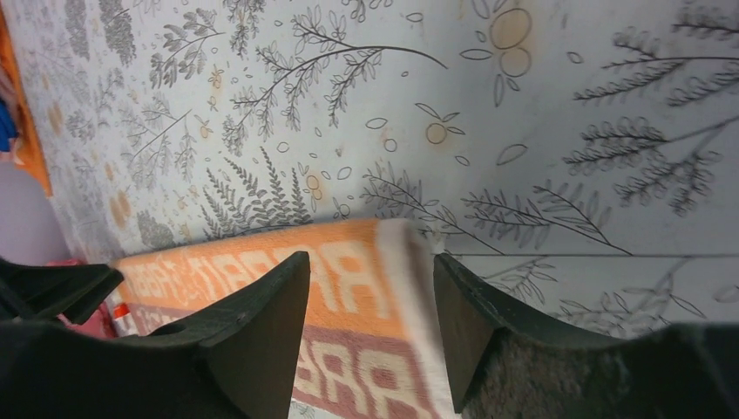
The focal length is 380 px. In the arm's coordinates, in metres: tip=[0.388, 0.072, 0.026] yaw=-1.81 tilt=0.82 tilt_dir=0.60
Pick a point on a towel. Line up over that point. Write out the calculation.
Towel: at (370, 374)
Going straight down, the gripper lands at: (389, 247)
Gap right in the image ≈ -0.014 m
Gap up in the image ≈ -0.079 m
Image right, in the arm's axes = (cos(yaw), sin(yaw)) = (cos(-1.81), sin(-1.81)) = (-0.237, -0.972)
Image up, in the arm's axes = (-sin(yaw), cos(yaw)) = (0.972, -0.237)
Move = gap right × image right + gap up × image up = -0.014 × (-0.237, -0.972) + (-0.079) × (0.972, -0.237) = (-0.073, 0.032) m
Goal = tip + move = (0.388, 0.072) + (-0.073, 0.032) = (0.315, 0.104) m
Length of the move = √((-0.073)² + 0.032²) = 0.080 m
Already lined up (within 0.02 m)? 0.080 ≥ 0.02, so no
